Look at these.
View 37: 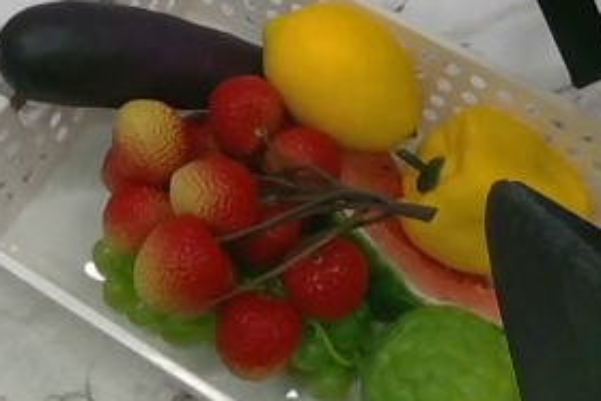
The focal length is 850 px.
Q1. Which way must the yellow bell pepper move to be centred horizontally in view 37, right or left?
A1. left

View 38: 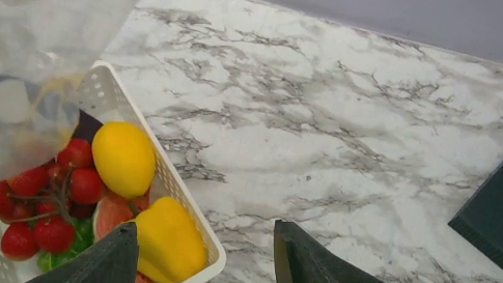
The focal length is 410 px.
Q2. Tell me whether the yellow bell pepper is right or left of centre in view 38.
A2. left

